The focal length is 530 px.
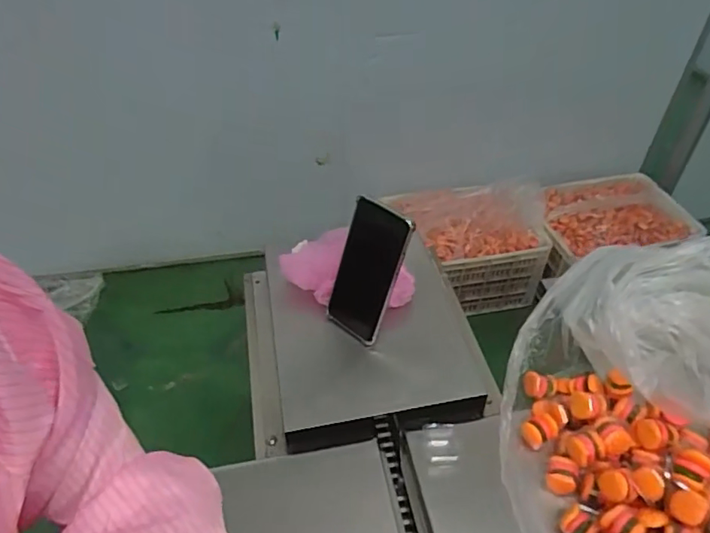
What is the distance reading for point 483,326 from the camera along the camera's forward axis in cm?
179.2

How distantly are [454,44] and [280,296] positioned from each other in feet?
1.76

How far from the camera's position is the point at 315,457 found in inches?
22.49

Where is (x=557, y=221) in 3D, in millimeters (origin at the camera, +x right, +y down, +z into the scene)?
(638, -141, 1665)

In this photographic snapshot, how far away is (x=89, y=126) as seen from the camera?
4.325 feet

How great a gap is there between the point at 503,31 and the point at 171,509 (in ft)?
2.80

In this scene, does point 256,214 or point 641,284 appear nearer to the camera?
point 641,284

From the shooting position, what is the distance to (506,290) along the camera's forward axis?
1678 millimetres

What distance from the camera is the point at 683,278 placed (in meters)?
0.59

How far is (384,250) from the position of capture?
0.59 metres

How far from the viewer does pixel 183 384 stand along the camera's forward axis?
153.5 cm

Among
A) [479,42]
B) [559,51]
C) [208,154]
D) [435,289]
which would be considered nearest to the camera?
[435,289]

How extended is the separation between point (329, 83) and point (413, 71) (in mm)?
240

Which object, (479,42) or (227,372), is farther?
(227,372)

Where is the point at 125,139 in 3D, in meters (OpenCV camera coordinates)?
(-0.628, -0.348, 1.482)

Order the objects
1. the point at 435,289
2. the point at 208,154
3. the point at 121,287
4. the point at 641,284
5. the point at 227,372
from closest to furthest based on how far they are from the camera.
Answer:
the point at 641,284, the point at 435,289, the point at 208,154, the point at 227,372, the point at 121,287

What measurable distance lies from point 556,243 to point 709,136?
706 mm

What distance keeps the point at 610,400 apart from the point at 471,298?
1119 mm

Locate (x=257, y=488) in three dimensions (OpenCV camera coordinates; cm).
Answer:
(-9.9, 22.5, 54.5)

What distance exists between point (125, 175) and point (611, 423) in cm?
140.3

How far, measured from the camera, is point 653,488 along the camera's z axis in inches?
19.14

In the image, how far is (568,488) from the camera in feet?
1.75

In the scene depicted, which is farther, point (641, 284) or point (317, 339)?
point (317, 339)
